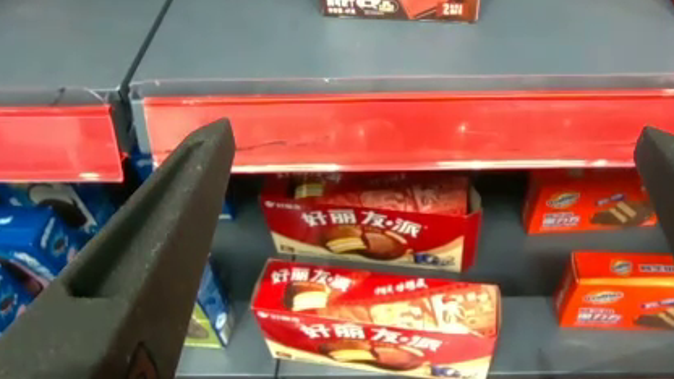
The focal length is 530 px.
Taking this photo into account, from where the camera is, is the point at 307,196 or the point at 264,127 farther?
the point at 307,196

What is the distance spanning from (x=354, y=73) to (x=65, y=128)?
0.151 metres

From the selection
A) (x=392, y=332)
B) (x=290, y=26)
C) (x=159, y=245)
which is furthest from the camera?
(x=392, y=332)

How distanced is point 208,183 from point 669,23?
27.7 cm

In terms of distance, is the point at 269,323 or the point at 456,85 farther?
the point at 269,323

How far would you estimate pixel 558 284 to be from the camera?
60.8 cm

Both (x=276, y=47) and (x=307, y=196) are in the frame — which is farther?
(x=307, y=196)

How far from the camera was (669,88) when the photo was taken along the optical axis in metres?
0.242

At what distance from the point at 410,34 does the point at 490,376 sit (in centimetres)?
41.3

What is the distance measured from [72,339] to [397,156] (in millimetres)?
208

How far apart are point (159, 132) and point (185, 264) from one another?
0.658 ft

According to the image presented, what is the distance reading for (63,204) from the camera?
616 millimetres

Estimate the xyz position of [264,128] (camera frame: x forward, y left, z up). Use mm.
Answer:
(273, 36, 31)

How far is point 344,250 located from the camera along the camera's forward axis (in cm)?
64.2

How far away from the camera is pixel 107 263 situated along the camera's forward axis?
87mm

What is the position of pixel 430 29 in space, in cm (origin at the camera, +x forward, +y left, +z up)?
(28.8, -5.2, 8.9)

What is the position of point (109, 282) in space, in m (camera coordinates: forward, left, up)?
(0.085, 0.034, -0.014)

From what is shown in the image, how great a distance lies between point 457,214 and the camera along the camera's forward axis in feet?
1.825

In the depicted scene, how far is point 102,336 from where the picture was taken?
74mm

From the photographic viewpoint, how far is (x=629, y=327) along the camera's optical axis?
55.7cm

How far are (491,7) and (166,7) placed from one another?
0.657 ft

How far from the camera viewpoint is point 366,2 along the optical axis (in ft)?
0.965

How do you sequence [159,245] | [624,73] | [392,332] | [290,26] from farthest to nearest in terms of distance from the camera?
1. [392,332]
2. [290,26]
3. [624,73]
4. [159,245]
